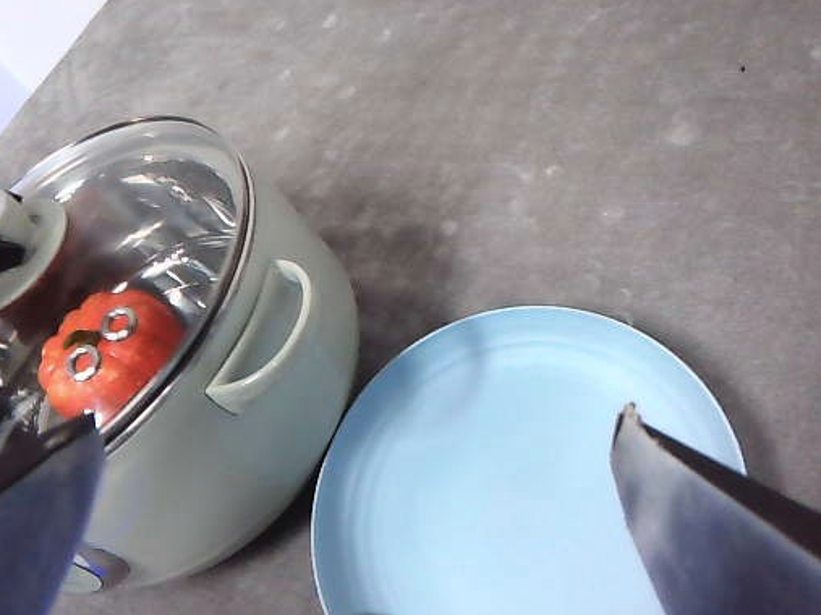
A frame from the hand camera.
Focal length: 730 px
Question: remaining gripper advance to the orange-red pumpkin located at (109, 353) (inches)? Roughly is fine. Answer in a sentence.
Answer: Counting only the direction the gripper points, the orange-red pumpkin located at (109, 353) is ahead of the jaw tips by 9 in.

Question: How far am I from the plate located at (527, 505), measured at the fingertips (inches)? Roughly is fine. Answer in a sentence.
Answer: The plate located at (527, 505) sits 10 in from the gripper's fingertips.

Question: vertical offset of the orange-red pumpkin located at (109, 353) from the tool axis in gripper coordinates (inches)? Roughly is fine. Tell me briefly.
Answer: Move 4 in down.

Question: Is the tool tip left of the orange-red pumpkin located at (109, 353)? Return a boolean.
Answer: False

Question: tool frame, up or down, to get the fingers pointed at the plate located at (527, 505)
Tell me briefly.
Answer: Move the gripper down.

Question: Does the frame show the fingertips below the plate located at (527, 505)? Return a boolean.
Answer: False.

